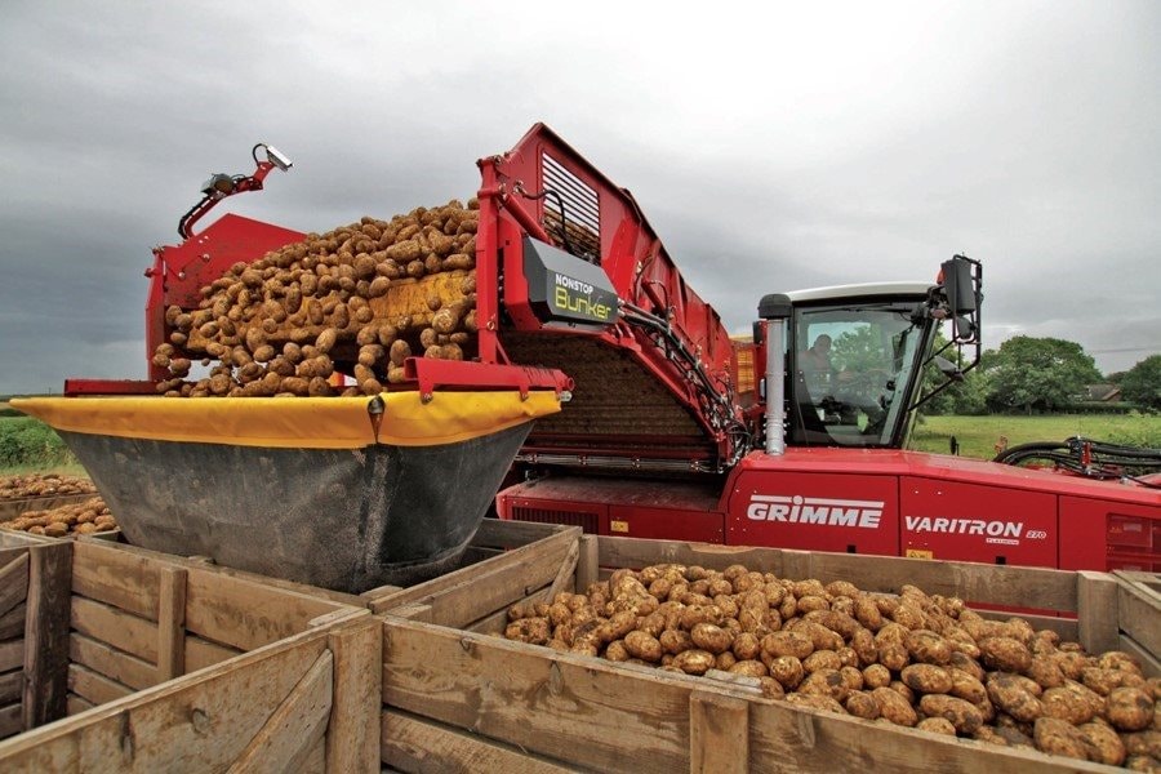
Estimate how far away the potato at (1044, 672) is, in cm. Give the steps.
Opposite edges: (1027, 675), (1064, 675)
True span ≈ 12.0 cm
Apparent span = 1064 - 1027 = 37 px
Focal length ≈ 640 px
Depth = focal length · true span / apparent span = 640 · 12.0 / 37 = 207.6 cm
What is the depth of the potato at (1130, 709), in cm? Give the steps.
Opposite edges: (1104, 709), (1154, 709)
True span ≈ 14.4 cm
Apparent span = 1154 - 1104 = 50 px
Depth = focal length · true span / apparent span = 640 · 14.4 / 50 = 184.3 cm
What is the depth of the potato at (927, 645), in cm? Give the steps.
Opposite edges: (907, 648), (952, 648)
True span ≈ 15.2 cm
Apparent span = 952 - 907 = 45 px
Depth = focal length · true span / apparent span = 640 · 15.2 / 45 = 216.2 cm
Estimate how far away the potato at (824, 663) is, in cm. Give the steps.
Opposite edges: (802, 664), (841, 658)
True span ≈ 12.9 cm
Apparent span = √((841 - 802)² + (664 - 658)²) = 39 px
Depth = focal length · true span / apparent span = 640 · 12.9 / 39 = 211.7 cm
